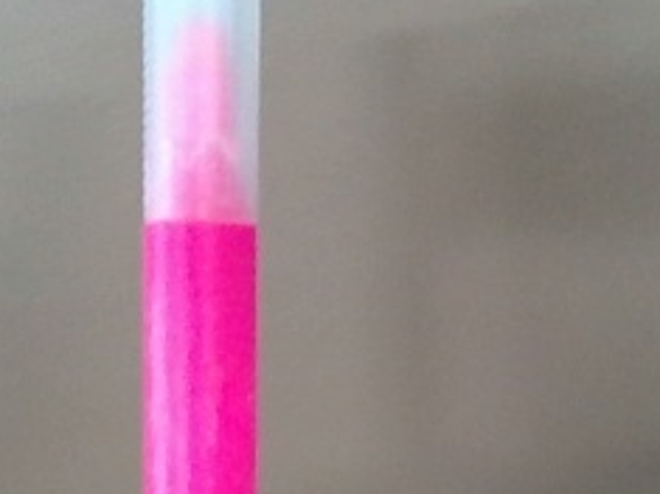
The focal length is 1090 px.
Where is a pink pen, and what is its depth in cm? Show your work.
Position in the image: (200, 161)
Endpoints: (144, 433), (254, 433)
Size in pixels = 254 − 144 = 110 px
Physical size ≈ 1.4 cm
Distance from the camera = focal length × physical size ÷ size in pixels = 1090 × 1.4 ÷ 110 = 13.9 cm
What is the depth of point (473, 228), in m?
0.244
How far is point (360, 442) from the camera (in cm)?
26.6
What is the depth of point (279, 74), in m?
0.237
